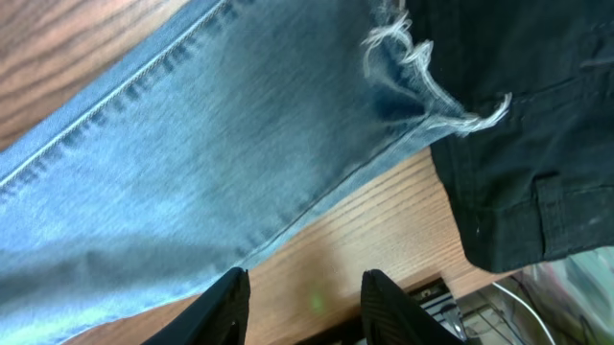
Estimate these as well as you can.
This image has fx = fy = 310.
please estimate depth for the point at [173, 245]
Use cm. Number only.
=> 24.8
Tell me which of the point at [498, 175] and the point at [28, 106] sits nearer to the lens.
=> point at [498, 175]
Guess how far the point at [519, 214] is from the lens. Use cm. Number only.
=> 15.2
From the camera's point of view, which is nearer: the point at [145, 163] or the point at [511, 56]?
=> point at [511, 56]
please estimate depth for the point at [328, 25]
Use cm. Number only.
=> 17.6
